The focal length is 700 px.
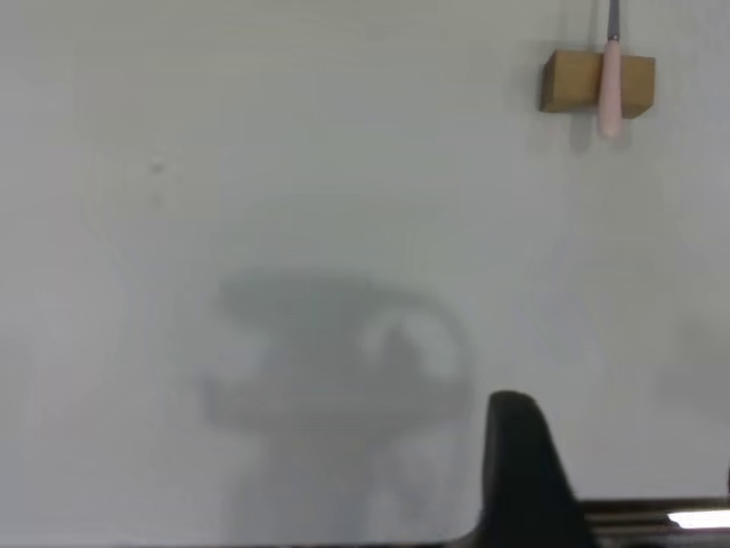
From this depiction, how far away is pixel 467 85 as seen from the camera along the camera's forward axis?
1.485ft

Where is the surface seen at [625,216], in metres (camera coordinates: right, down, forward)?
(0.161, -0.042, 0.448)

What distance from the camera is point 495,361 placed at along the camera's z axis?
0.44 meters

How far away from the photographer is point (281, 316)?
43.6cm

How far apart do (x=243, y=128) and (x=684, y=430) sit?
336 mm

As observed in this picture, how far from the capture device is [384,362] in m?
0.44

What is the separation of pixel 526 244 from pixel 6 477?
34.9cm

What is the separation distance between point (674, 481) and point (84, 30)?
0.47 metres

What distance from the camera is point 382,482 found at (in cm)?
43.1

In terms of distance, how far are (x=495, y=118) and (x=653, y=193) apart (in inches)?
4.38

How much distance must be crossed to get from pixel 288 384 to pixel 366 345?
0.178ft

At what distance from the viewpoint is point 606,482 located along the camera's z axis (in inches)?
17.12

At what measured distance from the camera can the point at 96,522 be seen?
424mm

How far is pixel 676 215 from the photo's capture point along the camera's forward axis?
0.45 meters

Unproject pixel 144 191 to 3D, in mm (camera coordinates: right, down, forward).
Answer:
(-143, -57, 441)

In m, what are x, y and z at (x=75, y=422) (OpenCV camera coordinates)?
(-0.180, 0.085, 0.428)

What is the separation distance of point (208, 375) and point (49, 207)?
0.472 feet

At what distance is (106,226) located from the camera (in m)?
0.44
